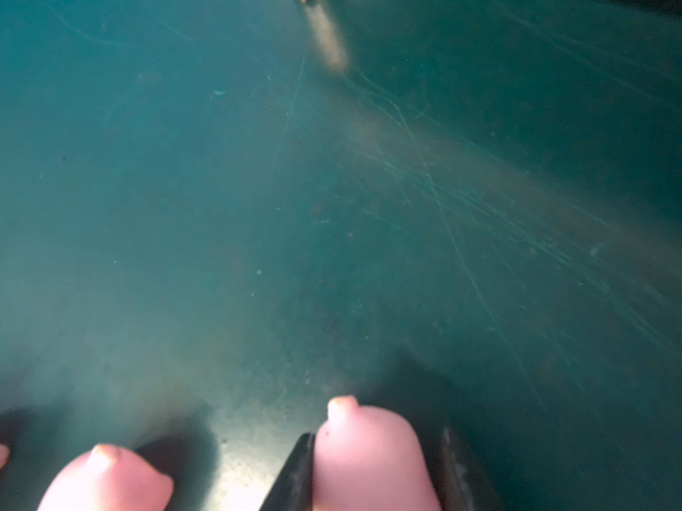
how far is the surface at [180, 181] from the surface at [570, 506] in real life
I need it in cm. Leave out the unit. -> 16.4
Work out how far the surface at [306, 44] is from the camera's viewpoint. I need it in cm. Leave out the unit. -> 15.0
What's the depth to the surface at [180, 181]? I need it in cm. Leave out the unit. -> 15.3
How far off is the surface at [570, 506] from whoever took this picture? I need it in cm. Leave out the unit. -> 8.5
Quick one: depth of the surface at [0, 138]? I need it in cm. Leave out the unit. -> 20.0
